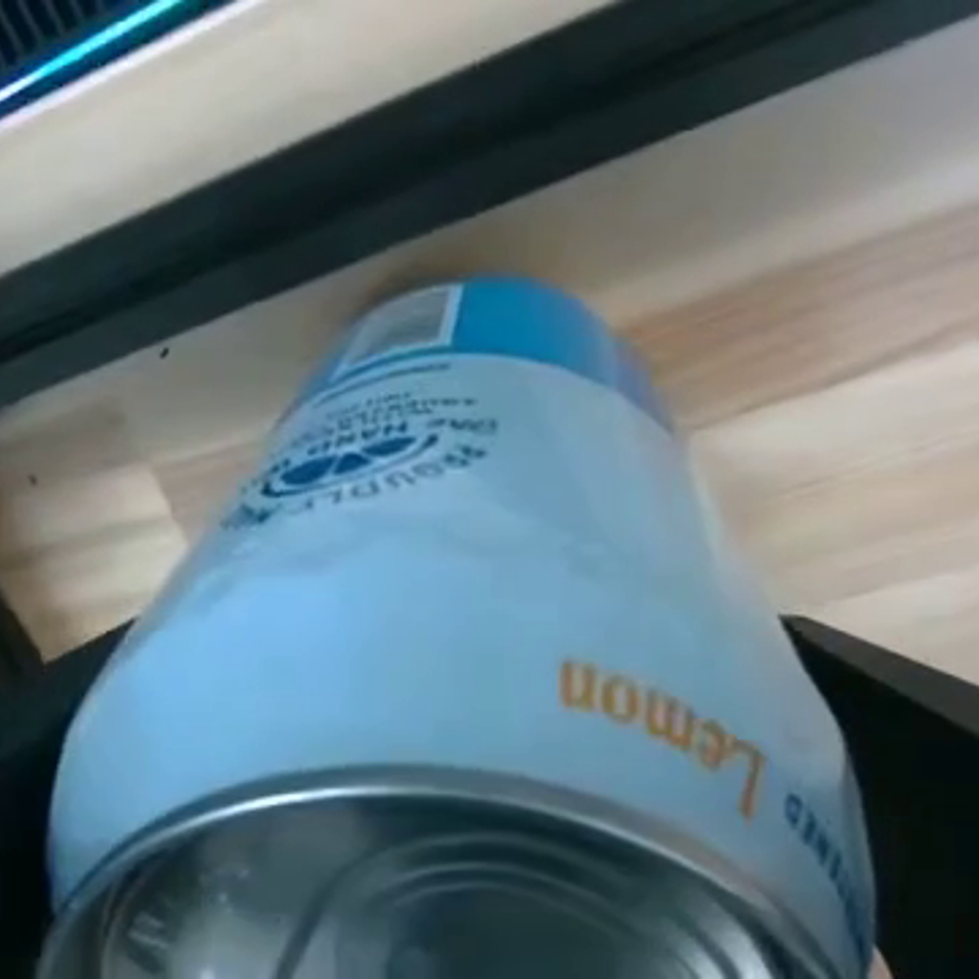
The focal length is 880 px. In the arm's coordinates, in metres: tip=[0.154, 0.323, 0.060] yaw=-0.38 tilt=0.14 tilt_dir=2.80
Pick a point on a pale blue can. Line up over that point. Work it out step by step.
Pale blue can: at (444, 678)
Going straight down, the gripper lands at: (496, 482)
Gap right in the image ≈ 0.000 m
Gap up in the image ≈ 0.027 m (as if seen from straight overhead; perspective puts the point's pixel below the landing spot)
Image right, in the arm's axes = (cos(yaw), sin(yaw)) = (cos(-0.38), sin(-0.38)) = (0.929, -0.371)
Image up, in the arm's axes = (-sin(yaw), cos(yaw)) = (0.371, 0.929)
Move = gap right × image right + gap up × image up = 0.000 × (0.929, -0.371) + 0.027 × (0.371, 0.929) = (0.010, 0.025) m
Target = tip + move = (0.154, 0.323) + (0.010, 0.025) = (0.164, 0.348) m
Distance to move = √(0.010² + 0.025²) = 0.027 m
Lined up before moving (within 0.02 m)? 0.027 ≥ 0.02, so no
